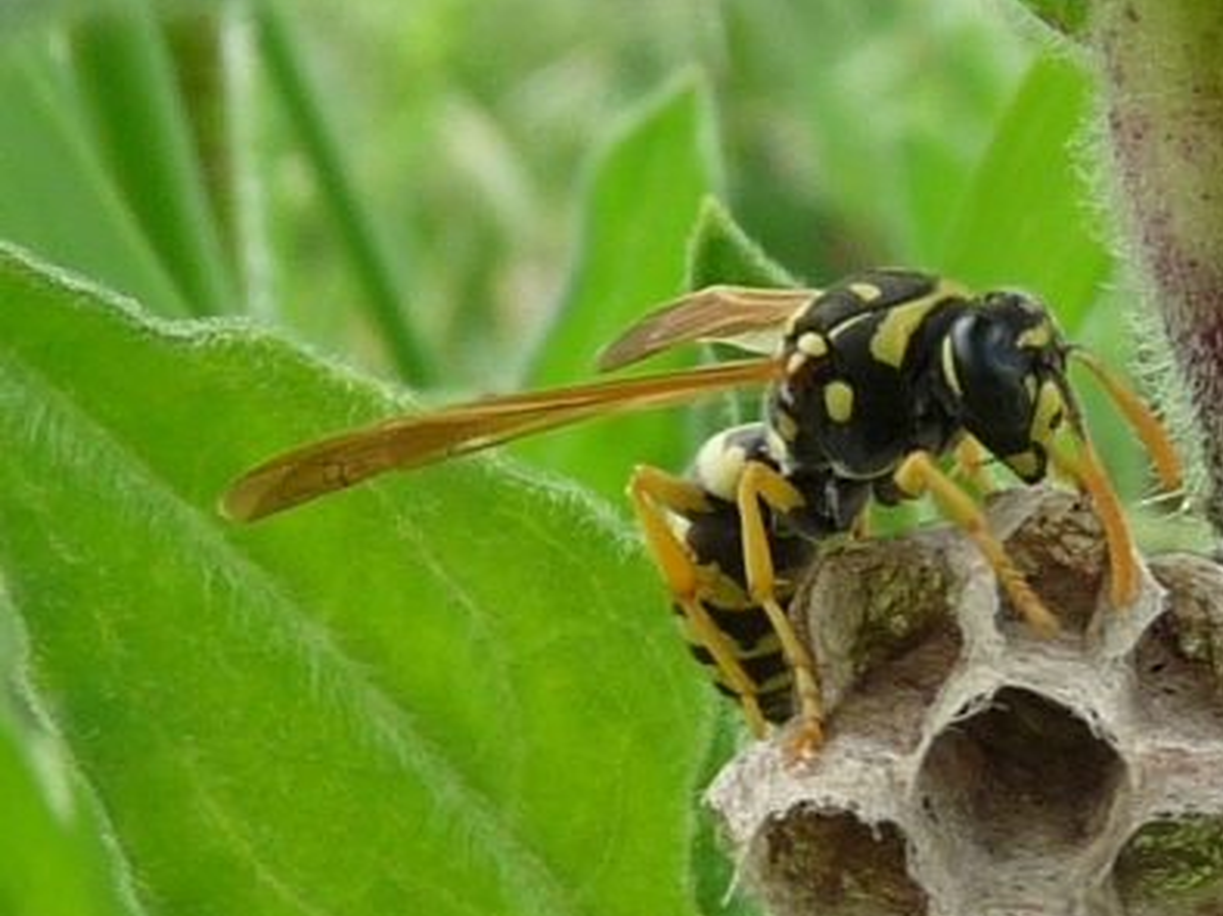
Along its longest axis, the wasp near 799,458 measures 0.020 m.
